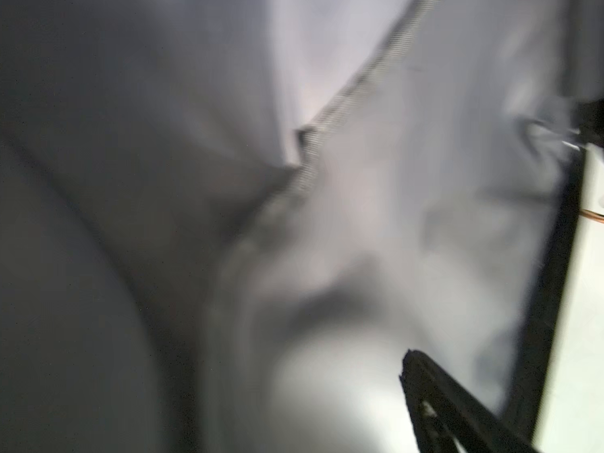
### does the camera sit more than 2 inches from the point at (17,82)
yes

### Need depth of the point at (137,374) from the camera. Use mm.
About 79 millimeters from the camera.

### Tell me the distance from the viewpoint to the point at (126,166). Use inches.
4.1 inches, roughly.

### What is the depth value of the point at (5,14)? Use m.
About 0.074 meters from the camera.

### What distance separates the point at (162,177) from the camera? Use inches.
4.5 inches.

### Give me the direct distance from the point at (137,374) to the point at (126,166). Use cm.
Around 7.1 centimeters.

